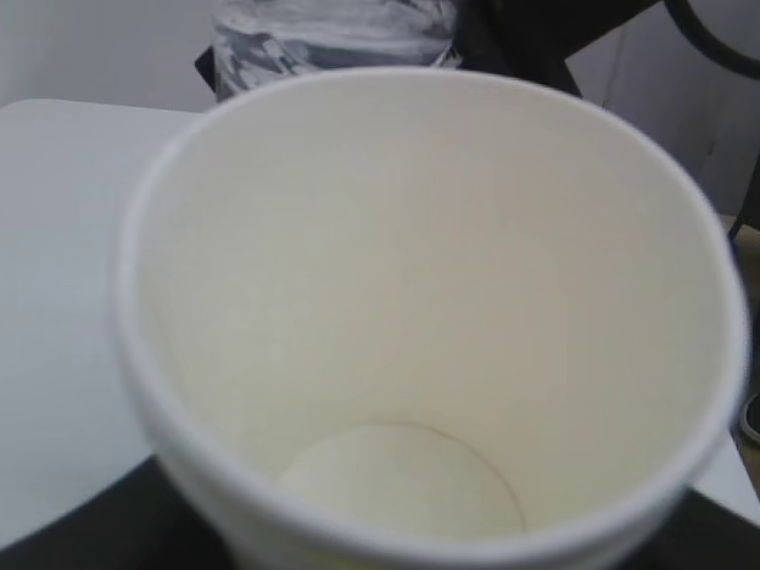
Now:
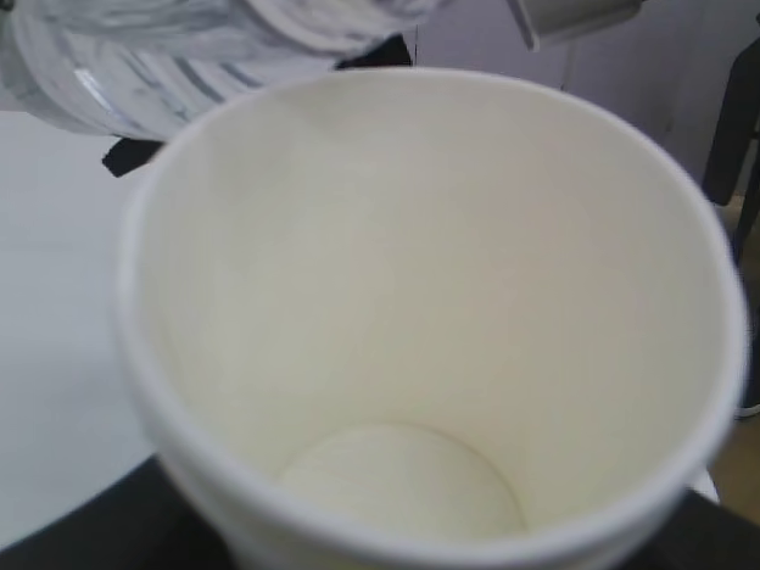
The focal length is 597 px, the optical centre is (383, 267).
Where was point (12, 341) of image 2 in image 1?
[75, 318]
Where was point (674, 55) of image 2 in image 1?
[719, 79]
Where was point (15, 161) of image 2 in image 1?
[77, 148]
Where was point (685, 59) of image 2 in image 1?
[730, 83]
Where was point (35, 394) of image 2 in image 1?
[97, 369]
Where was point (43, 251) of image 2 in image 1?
[104, 235]
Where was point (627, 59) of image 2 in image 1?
[671, 80]
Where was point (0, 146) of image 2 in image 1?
[63, 133]
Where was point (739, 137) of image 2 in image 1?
out of view
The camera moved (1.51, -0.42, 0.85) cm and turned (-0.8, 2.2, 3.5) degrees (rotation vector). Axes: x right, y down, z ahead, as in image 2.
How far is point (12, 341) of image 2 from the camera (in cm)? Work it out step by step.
Match in image 1: (75, 318)
Lens distortion: small
Corrected for the turn = (75, 318) rotated by (0.8, -2.2, -3.5) degrees = (49, 330)
Disparity in x = 49 - 12 = 37 px
Pixels from centre = 49 - 383 = -334 px
Depth = (focal length * move right - pixels from centre * move ahead) / disparity = (597 * 1.51 - (-334) * 0.85) / 37 = (901.47 - (-283.9)) / 37 = 1185.37 / 37 = 32.0 cm
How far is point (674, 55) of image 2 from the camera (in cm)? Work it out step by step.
Match in image 1: (719, 79)
Lens distortion: small
Corrected for the turn = (719, 79) rotated by (0.8, -2.2, -3.5) degrees = (679, 54)
Disparity in x = 679 - 674 = 5 px, too small to triangulate
Depth ~ 141.6 cm
